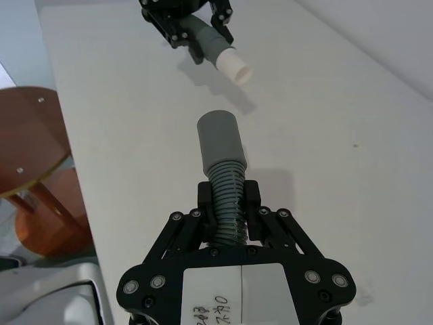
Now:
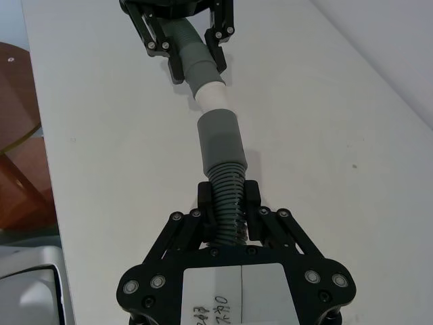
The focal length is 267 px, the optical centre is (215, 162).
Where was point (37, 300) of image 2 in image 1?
[79, 314]
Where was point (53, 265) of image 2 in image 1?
[91, 281]
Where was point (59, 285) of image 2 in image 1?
[97, 299]
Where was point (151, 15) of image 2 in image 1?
moved
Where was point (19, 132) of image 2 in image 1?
[52, 160]
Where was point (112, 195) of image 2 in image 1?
[132, 199]
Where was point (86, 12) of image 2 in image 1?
[99, 50]
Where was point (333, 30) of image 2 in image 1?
[319, 28]
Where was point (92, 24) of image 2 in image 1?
[105, 58]
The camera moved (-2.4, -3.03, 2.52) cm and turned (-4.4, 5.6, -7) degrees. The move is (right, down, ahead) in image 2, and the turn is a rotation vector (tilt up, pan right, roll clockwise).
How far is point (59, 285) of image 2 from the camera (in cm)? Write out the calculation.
In image 1: (97, 299)
Lens distortion: small
Corrected for the turn = (97, 299) rotated by (4.4, -5.6, 7) degrees = (54, 263)
Disparity in y = 263 − 285 = -22 px
Pixels from centre = 263 − 162 = 101 px
Depth = (focal length × move down − pixels from centre × move ahead) ÷ disparity = (267 × (-3.03) − 101 × 2.52) ÷ (-22) = (-809.01 − 254.52) ÷ (-22) = -1063.53 ÷ (-22) = 48.3 cm
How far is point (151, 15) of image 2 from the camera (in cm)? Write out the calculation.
In image 1: it moved, so can't triangulate
Depth ≈ 20.8 cm
